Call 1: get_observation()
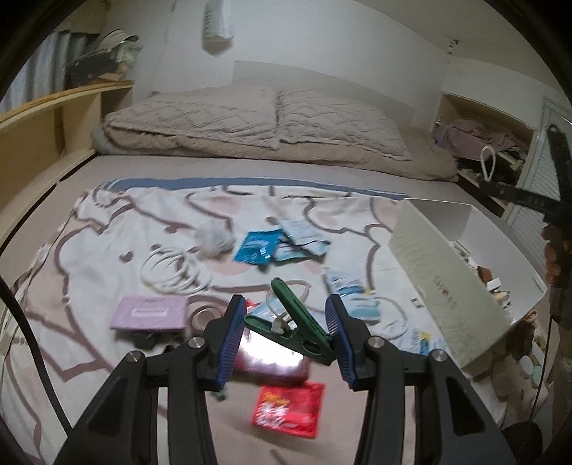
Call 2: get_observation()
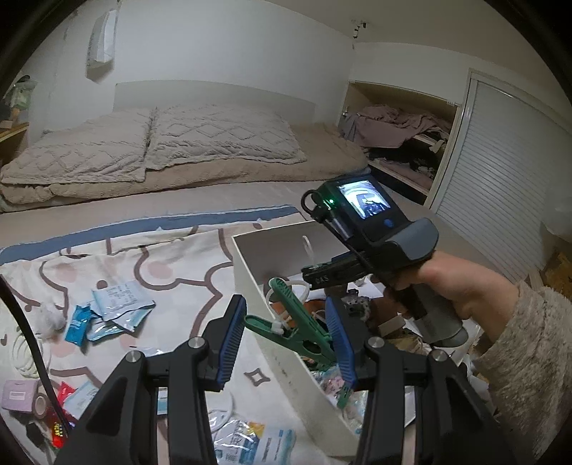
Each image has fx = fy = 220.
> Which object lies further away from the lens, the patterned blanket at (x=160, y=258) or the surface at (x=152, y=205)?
the surface at (x=152, y=205)
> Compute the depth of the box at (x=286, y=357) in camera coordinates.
19.6 centimetres
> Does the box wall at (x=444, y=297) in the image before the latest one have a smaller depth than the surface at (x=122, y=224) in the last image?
yes
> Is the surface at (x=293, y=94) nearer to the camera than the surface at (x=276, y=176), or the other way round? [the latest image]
the surface at (x=276, y=176)
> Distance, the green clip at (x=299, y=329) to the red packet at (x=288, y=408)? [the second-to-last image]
13.5 centimetres
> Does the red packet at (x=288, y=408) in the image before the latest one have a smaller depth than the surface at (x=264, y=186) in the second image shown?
yes
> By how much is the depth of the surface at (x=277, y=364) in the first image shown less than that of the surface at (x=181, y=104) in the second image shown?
55.1 centimetres
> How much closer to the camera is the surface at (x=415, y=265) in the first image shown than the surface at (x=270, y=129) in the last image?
54.6 centimetres
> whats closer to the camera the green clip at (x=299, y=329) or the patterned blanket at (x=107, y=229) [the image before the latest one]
the green clip
